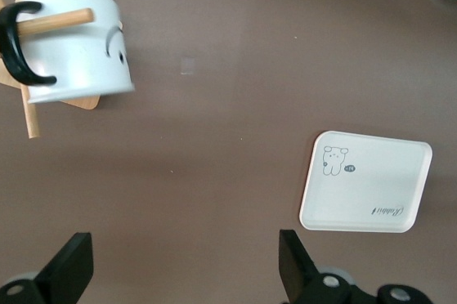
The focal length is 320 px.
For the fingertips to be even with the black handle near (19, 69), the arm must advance 66 mm.
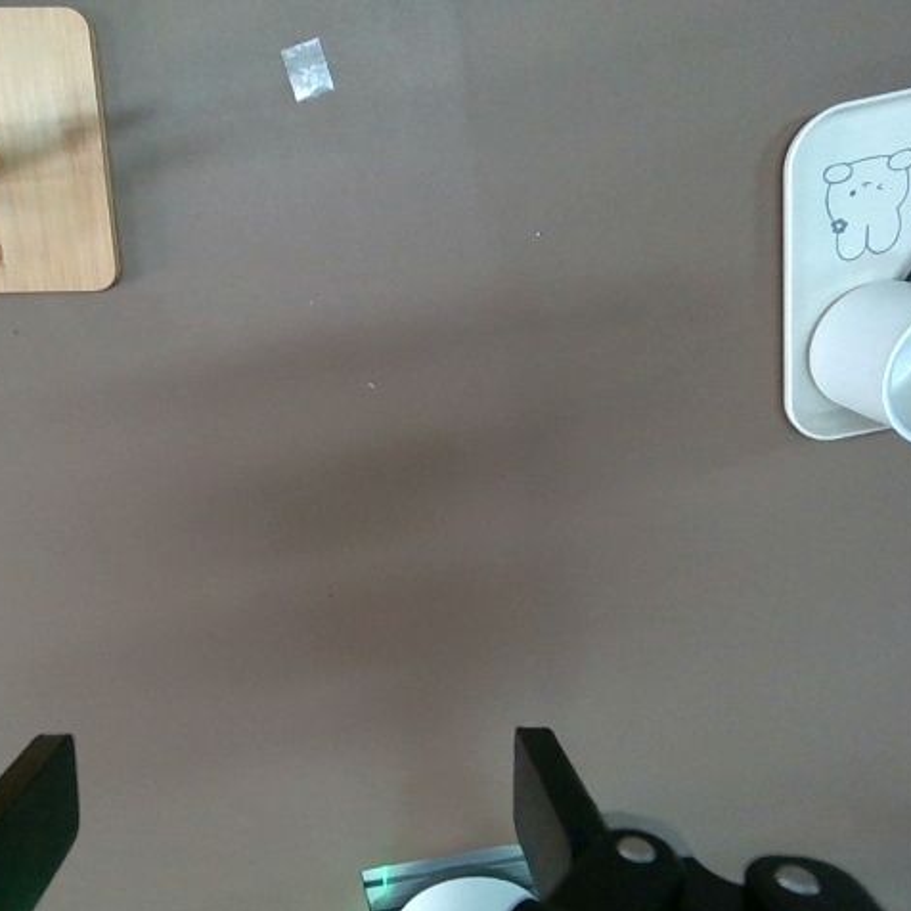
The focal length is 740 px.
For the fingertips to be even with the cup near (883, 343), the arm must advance 281 mm.
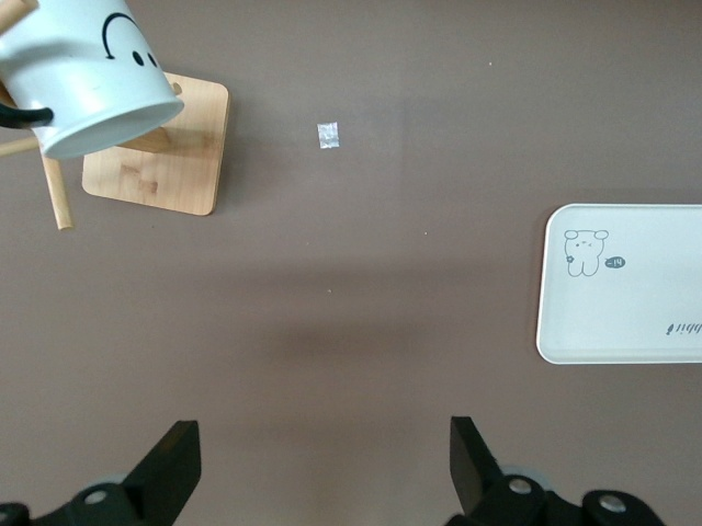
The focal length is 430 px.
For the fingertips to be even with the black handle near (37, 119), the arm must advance 74 mm.
